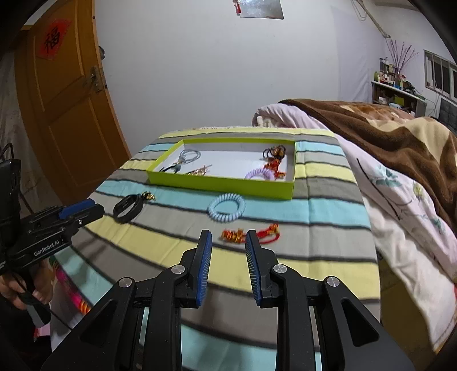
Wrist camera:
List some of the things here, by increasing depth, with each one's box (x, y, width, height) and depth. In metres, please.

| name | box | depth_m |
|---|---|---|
| red hair tie | [221, 223, 59, 21] | 0.213 |
| light blue coil hair tie | [207, 193, 39, 30] | 0.244 |
| black hair tie | [113, 191, 42, 33] | 0.290 |
| purple coil hair tie | [244, 168, 31, 13] | 0.293 |
| gold hair clip | [186, 165, 26, 11] | 0.342 |
| green shallow box | [146, 137, 150, 63] | 0.374 |

